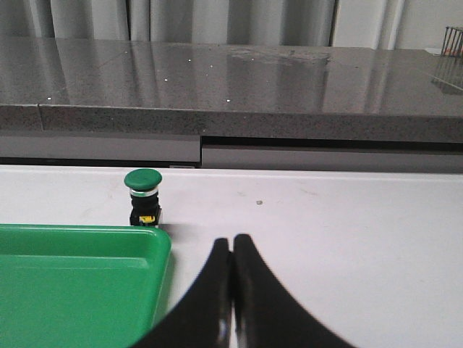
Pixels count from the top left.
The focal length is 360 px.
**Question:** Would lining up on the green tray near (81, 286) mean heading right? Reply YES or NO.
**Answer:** NO

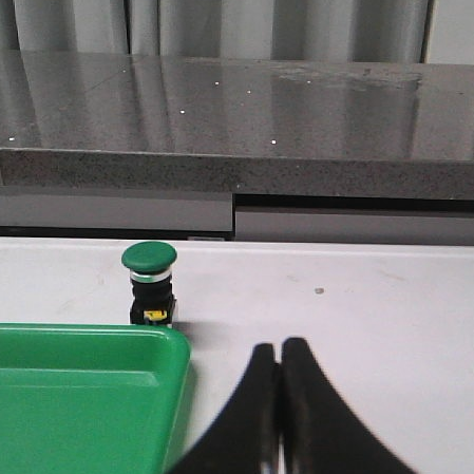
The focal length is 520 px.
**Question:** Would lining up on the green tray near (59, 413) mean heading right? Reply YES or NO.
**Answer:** NO

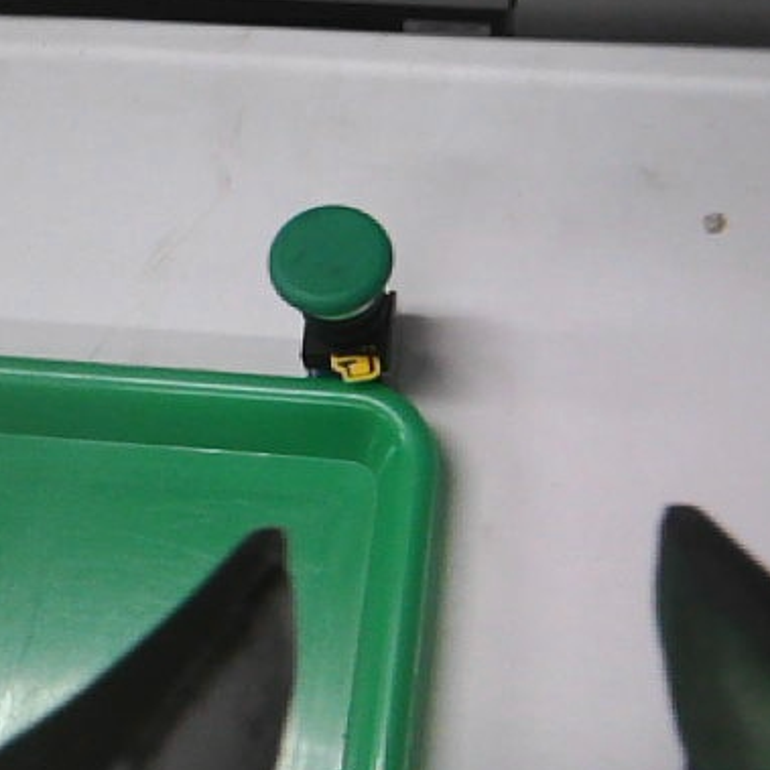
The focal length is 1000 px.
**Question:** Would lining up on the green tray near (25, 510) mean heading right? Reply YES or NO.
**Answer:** NO

